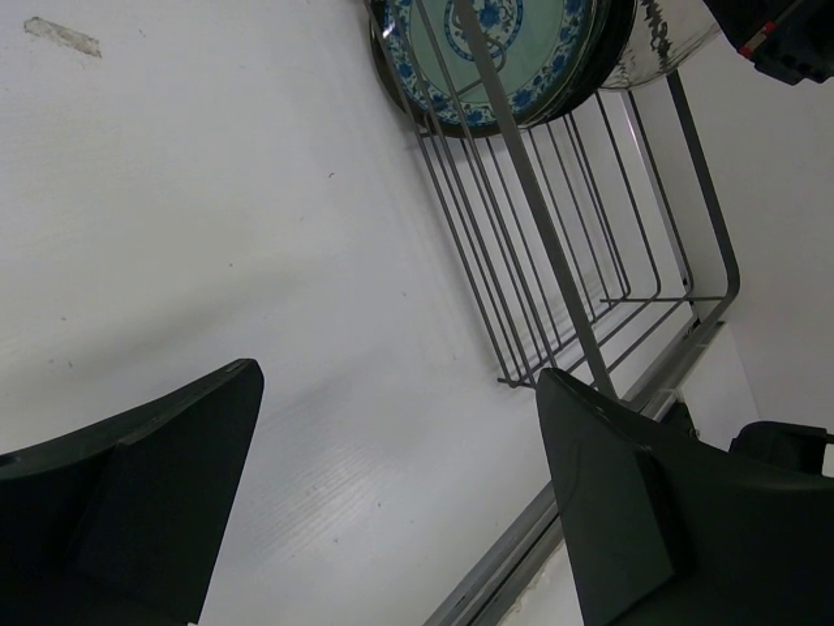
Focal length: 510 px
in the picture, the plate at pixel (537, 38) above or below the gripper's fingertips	Above.
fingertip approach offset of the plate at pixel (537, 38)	0.256 metres.
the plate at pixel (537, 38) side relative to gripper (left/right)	Right.
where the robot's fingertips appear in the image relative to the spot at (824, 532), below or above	Above.
